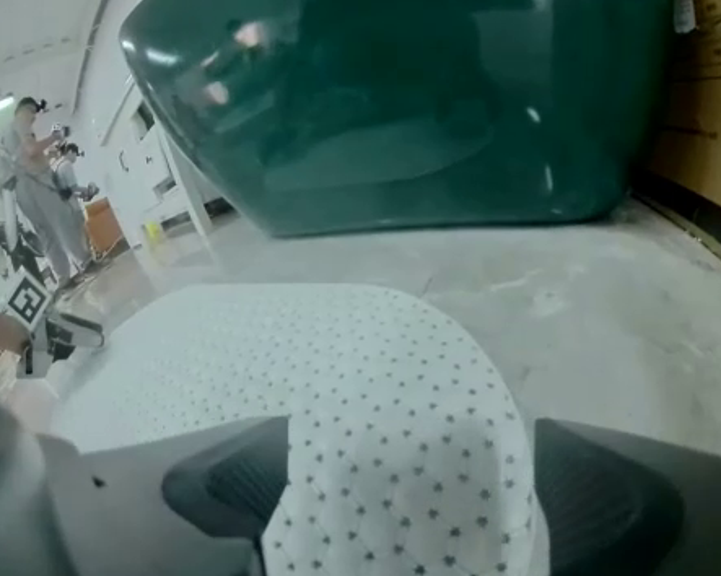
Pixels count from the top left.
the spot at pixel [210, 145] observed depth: 407 millimeters
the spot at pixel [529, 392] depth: 122 millimeters
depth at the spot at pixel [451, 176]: 303 millimeters
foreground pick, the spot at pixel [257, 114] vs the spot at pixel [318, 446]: The spot at pixel [318, 446]
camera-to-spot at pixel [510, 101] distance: 212 millimeters
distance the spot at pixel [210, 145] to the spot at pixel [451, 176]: 434 millimeters
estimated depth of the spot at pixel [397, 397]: 149 millimeters
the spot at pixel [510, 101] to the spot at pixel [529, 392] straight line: 305 millimeters
